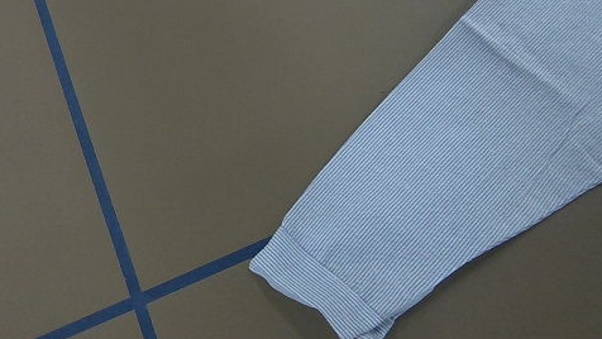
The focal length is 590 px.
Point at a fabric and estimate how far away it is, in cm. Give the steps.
Pixel: (541, 95)
Endpoints: (447, 34), (593, 185)
Size in the image = sqrt((593 - 447)**2 + (185 - 34)**2) = 210 px
Actual size ~ 17.2 cm
Depth = focal length * actual size / size in the image = 590 * 17.2 / 210 = 48.3 cm
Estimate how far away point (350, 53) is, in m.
0.530
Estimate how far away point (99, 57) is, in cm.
54.8
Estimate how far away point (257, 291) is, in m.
0.474
